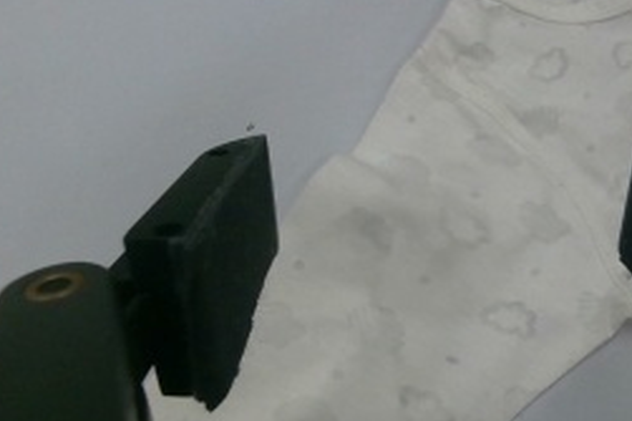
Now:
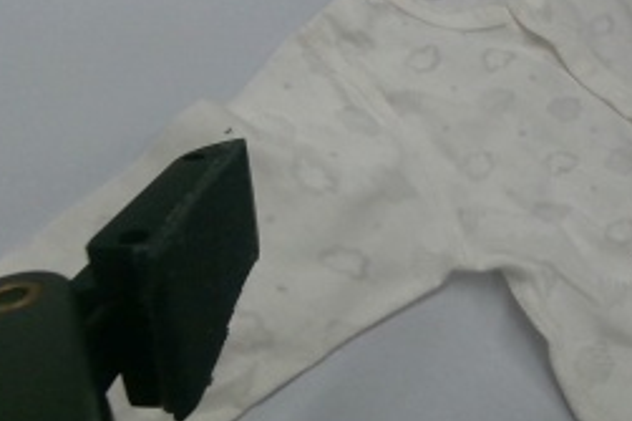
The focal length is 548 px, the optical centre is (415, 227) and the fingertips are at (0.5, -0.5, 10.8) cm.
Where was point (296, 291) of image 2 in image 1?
[467, 360]
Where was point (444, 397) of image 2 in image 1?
out of view
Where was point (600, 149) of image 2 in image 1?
out of view
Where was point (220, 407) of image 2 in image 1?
out of view
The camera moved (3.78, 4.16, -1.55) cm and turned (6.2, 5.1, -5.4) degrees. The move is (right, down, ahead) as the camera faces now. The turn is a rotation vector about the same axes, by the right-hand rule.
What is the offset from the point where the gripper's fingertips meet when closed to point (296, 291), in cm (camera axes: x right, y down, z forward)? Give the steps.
Match in image 1: (467, 360)
Lens distortion: small
With the camera's turn undone = (467, 360) rotated by (-6.2, -5.1, 5.4) degrees = (403, 426)
Disparity in y = 426 - 291 = 135 px
Pixels from centre = 426 - 227 = 199 px
Depth = (focal length * move down - pixels from centre * move ahead) / disparity = (548 * 4.16 - 199 * (-1.55)) / 135 = (2279.68 - (-308.45)) / 135 = 2588.13 / 135 = 19.2 cm
Right of the camera = (x - centre x) * depth / focal length = (296 - 415) * 19.2 / 548 = -4.2 cm
Down from the camera = (y - centre y) * depth / focal length = (291 - 227) * 19.2 / 548 = 2.2 cm
Offset = (right, down, depth) - fingertips = (-4.2, 2.2, 19.2) - (0.5, -0.5, 10.8) = (-4.7, 2.7, 8.4) cm
Between the fingers? no
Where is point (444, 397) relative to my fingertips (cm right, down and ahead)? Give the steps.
Match in image 1: out of view, so can't triangulate
Estimated depth ≈ 18.6 cm
Right of the camera = (x - centre x) * depth / focal length = (444 - 415) * 18.6 / 548 = 1.0 cm
Down from the camera = (y - centre y) * depth / focal length = (397 - 227) * 18.6 / 548 = 5.8 cm
Offset = (right, down, depth) - fingertips = (1.0, 5.8, 18.6) - (0.5, -0.5, 10.8) = (0.5, 6.3, 7.8) cm
Between the fingers? no
